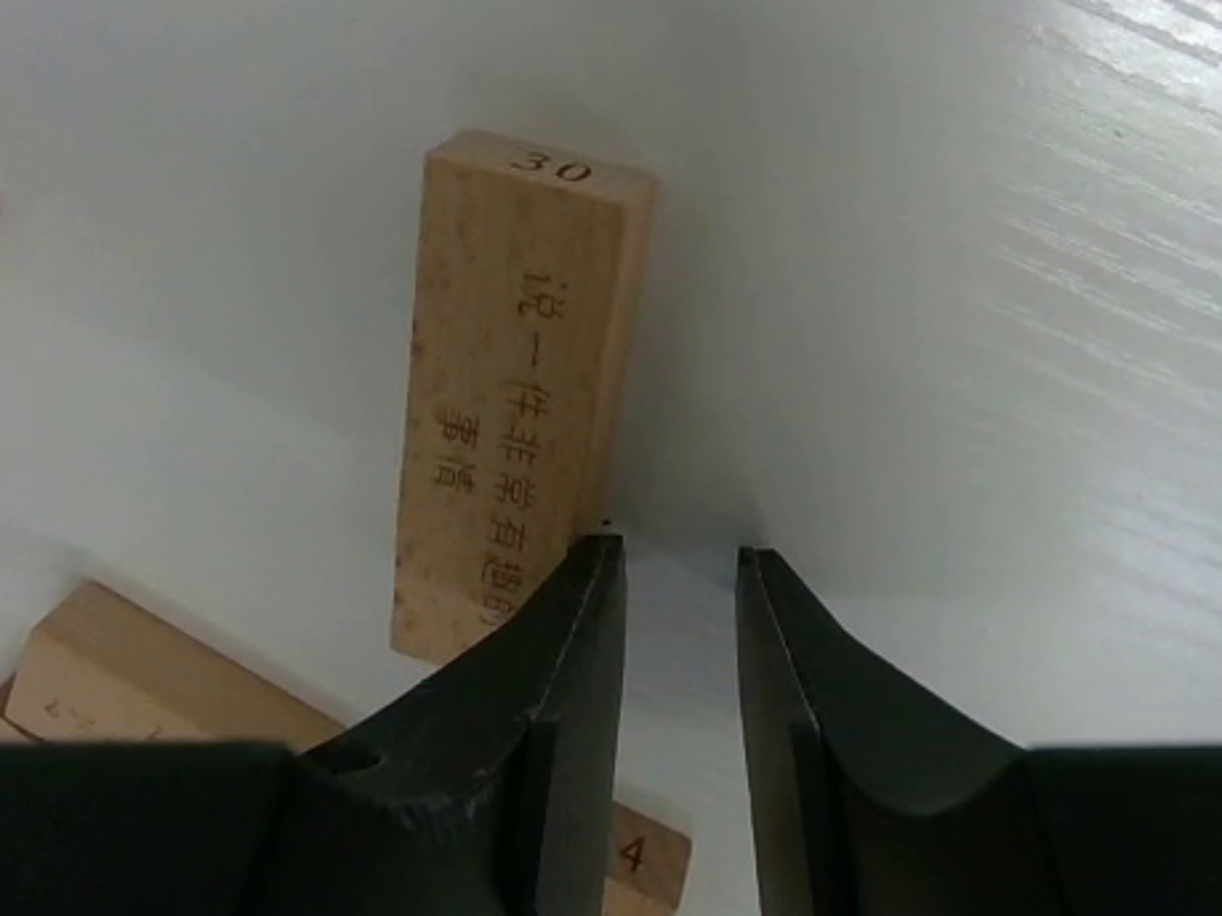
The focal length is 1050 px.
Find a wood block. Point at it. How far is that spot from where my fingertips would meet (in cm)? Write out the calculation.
Where the fingertips would meet: at (670, 572), depth ≈ 14.9 cm
Wood block: at (531, 246), depth ≈ 12.1 cm
Ahead = object depth - fingertip depth = 12.1 - 14.9 = -2.8 cm
Right of the fingertips ≈ -1.6 cm
Down from the fingertips ≈ -4.2 cm
Distance = √(ahead² + right² + down²) = √((-2.8)² + (-1.6)² + (-4.2)²) = 5.3 cm
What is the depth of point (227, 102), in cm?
13.5
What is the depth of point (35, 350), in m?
0.158
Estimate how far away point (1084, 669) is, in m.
0.148
